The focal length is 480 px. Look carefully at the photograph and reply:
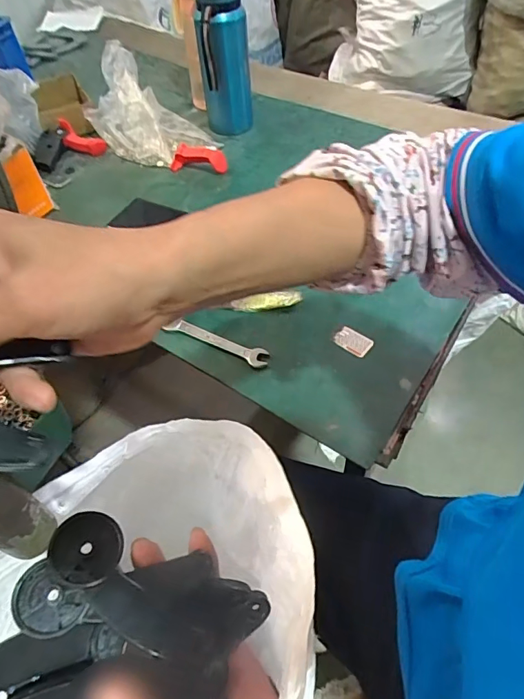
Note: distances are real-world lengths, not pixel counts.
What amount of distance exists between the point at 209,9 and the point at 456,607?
693 millimetres

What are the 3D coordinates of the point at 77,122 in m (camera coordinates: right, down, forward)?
(-0.270, -0.333, 0.699)

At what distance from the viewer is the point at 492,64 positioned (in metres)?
1.208

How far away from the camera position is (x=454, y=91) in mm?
1382

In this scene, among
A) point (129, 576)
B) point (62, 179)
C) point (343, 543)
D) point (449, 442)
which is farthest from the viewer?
point (449, 442)

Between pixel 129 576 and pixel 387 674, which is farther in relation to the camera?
pixel 387 674

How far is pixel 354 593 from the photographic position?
495 millimetres

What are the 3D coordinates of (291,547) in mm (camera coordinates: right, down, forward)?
(23, 157, 377)

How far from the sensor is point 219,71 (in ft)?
2.195

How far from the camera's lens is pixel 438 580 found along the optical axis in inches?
14.99

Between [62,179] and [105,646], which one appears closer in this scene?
[105,646]

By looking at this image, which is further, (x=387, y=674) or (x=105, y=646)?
(x=387, y=674)

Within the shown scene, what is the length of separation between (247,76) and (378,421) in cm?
54.7

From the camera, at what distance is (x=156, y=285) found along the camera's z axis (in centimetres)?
21.2

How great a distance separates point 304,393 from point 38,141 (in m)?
0.534

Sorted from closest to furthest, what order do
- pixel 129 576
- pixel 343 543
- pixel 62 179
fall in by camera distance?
pixel 129 576 < pixel 343 543 < pixel 62 179

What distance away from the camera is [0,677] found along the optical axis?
213mm

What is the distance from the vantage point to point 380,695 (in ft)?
1.439

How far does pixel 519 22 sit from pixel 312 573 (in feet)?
4.159

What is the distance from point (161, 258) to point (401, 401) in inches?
13.97

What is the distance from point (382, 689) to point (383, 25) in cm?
136.1

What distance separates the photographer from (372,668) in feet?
1.495

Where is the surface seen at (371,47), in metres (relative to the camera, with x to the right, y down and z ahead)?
(0.285, -0.790, 1.248)
